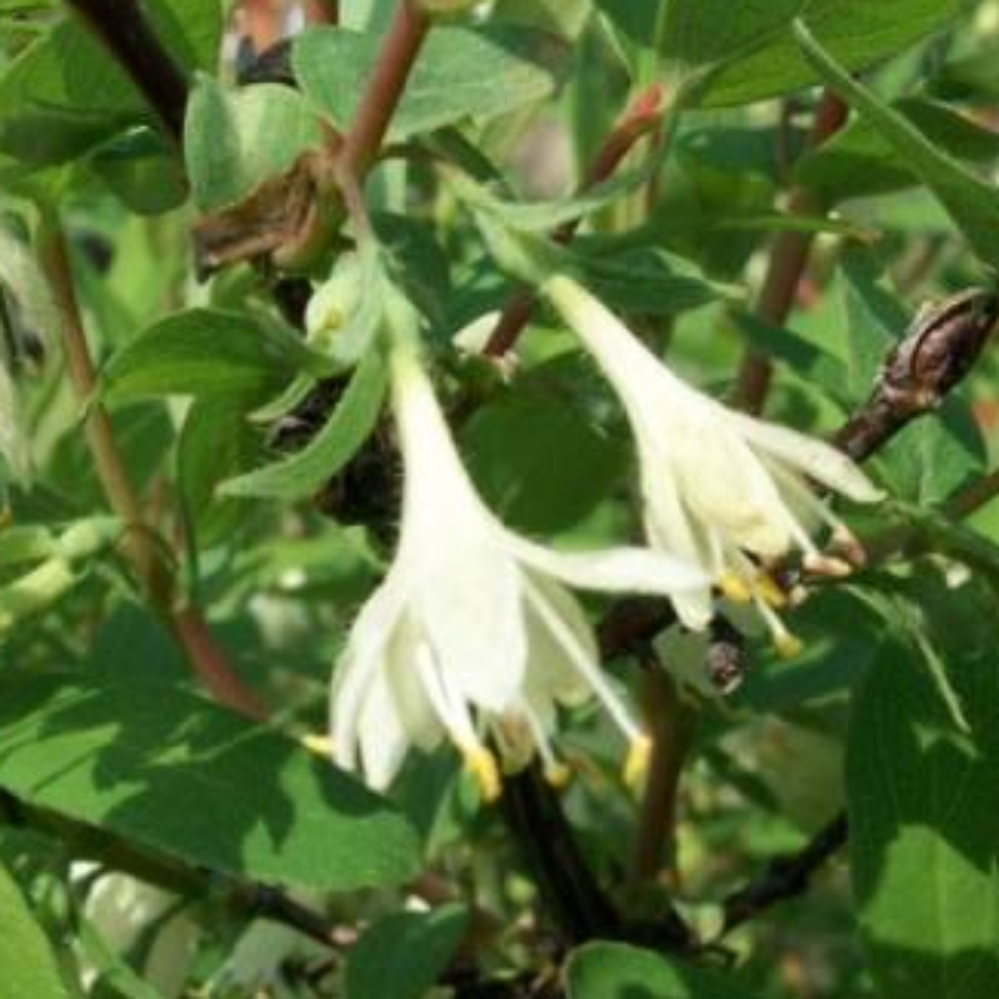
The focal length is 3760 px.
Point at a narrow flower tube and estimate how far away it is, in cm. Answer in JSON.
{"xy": [474, 619], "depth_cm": 15.3}
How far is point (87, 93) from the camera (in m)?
0.17
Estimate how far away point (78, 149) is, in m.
0.17
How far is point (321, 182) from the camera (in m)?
0.16
